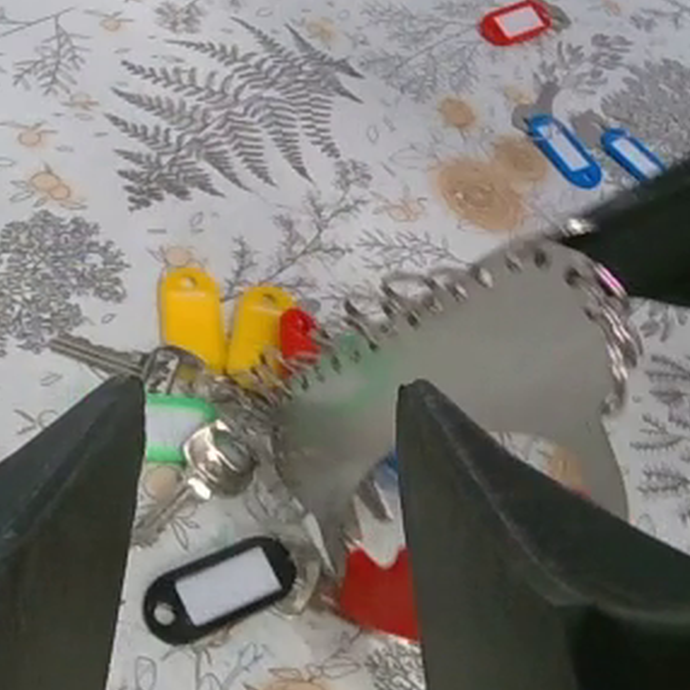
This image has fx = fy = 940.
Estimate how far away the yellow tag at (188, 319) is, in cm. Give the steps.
Real span ≈ 2.2 cm
Edge pixels: (160, 319), (220, 319)
Span in the image = 220 - 160 = 60 px
Distance = focal length · real span / span in the image = 940 · 2.2 / 60 = 34.5 cm
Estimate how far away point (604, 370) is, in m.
0.196
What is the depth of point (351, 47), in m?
0.476
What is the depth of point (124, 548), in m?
0.132
